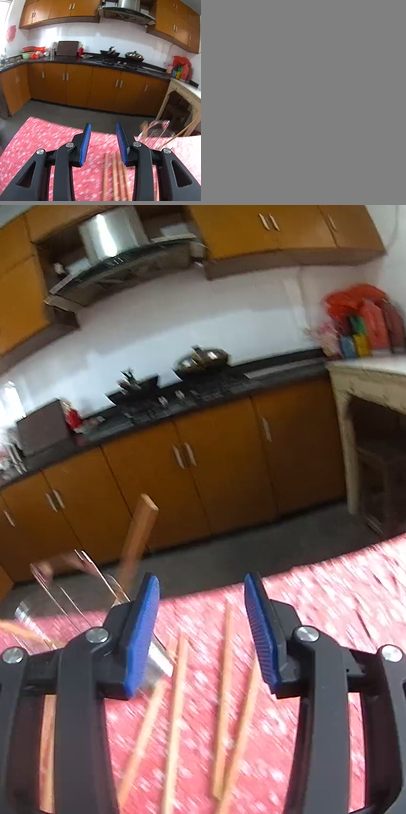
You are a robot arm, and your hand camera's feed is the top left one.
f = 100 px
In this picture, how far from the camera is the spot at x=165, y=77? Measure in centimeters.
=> 132.4
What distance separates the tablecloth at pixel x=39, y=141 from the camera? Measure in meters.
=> 0.324
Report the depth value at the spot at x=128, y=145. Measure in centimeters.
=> 7.7
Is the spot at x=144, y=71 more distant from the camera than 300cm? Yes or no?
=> No.
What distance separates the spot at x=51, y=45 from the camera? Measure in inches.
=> 60.8
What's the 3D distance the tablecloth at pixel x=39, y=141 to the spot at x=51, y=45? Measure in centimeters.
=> 185.8
